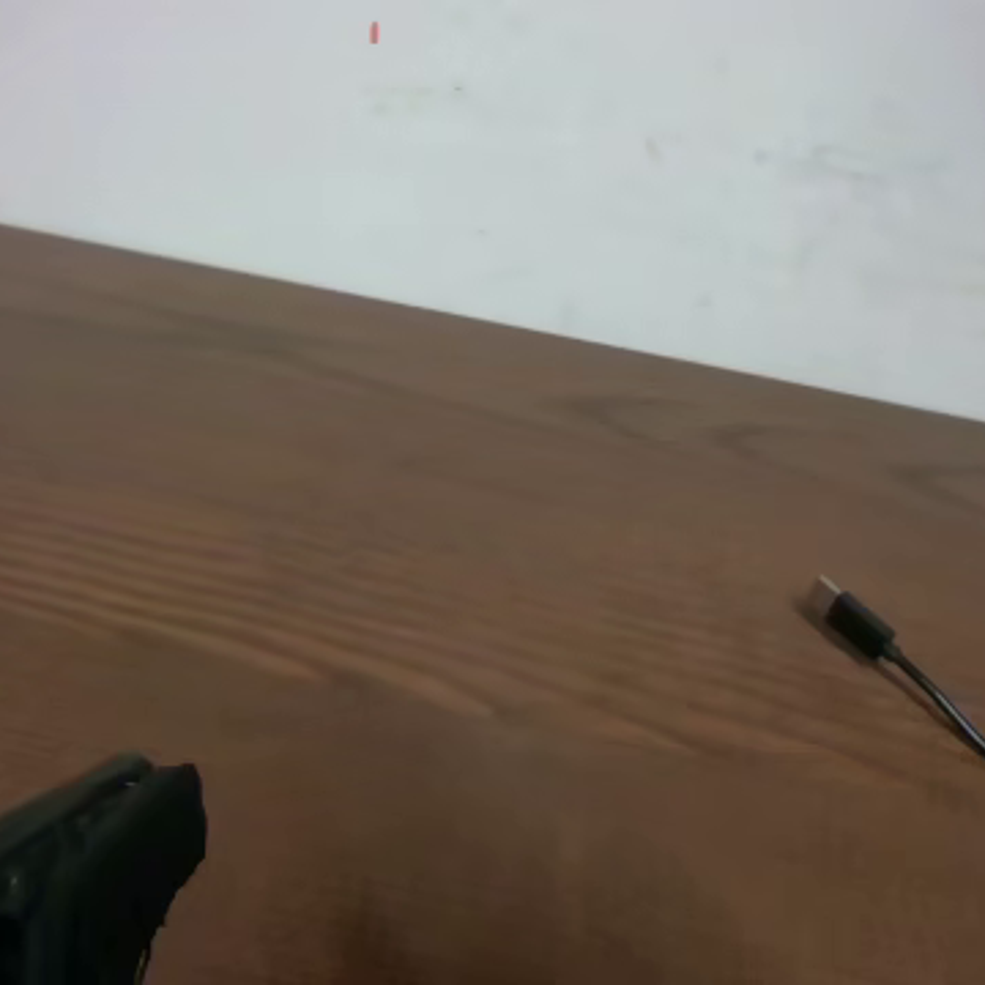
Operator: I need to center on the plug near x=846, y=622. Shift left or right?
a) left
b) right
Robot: b) right
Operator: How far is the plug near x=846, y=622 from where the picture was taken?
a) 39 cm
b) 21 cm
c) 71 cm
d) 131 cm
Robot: a) 39 cm
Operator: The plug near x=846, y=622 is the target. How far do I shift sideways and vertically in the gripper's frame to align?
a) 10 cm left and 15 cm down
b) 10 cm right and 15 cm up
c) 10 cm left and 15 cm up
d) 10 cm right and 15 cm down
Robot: d) 10 cm right and 15 cm down
